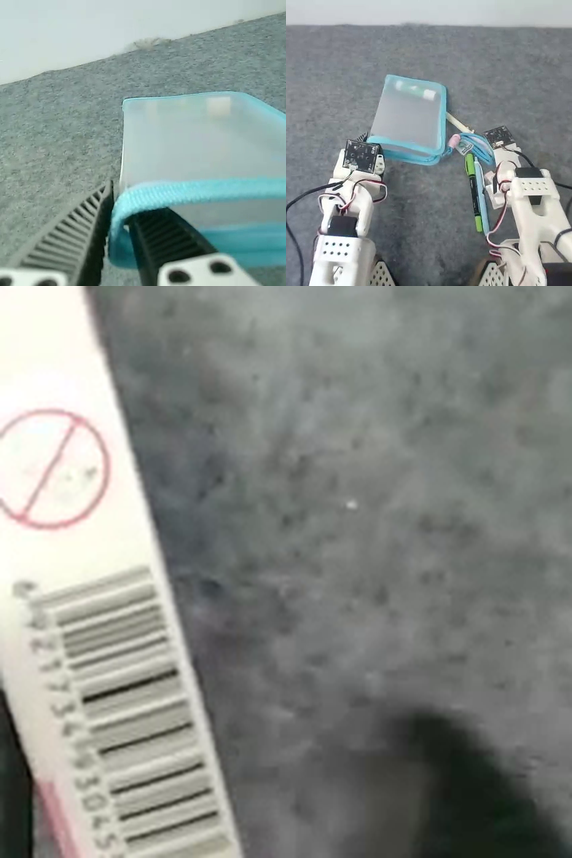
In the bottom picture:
(1) Range to the small barcoded box @ 68,582 in m?
Solution: around 0.106 metres
(2) Is it more than 0.06 metres from the camera to the point at 409,419?
Solution: yes
(3) Distance, the point at 570,521 to the point at 409,419 in m?
Solution: around 0.019 metres
